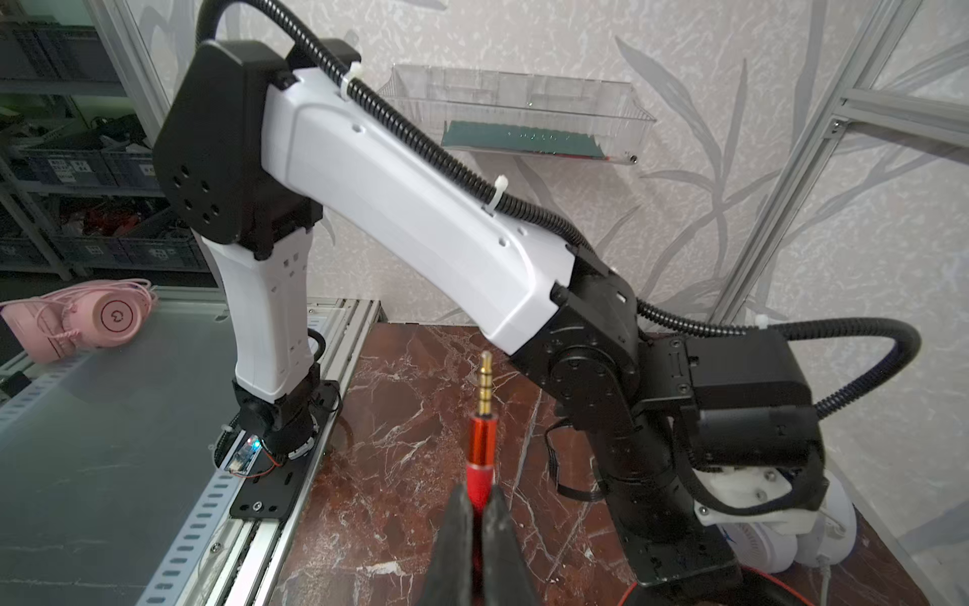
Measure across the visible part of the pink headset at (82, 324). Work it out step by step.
Physical size ≈ 10.1 cm
Edges: (73, 286), (88, 348)
Apparent size = √((88 − 73)² + (348 − 286)²) = 64 px
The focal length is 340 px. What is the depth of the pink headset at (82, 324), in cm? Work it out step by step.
Distance = focal length × physical size / apparent size = 340 × 10.1 / 64 = 53.7 cm
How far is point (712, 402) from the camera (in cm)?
19.1
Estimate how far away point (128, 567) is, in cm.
37.1
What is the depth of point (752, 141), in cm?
54.5
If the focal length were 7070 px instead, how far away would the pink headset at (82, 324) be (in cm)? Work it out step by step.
Distance = focal length × physical size / apparent size = 7070 × 10.1 / 64 = 1115.7 cm
